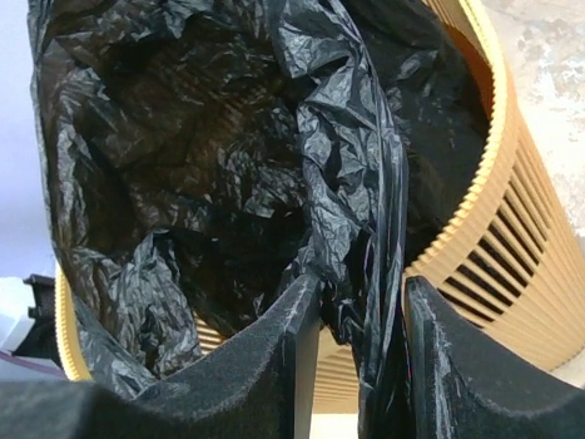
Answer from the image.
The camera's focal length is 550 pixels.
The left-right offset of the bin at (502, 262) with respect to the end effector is 5.7 centimetres to the right.
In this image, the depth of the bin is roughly 22.2 centimetres.
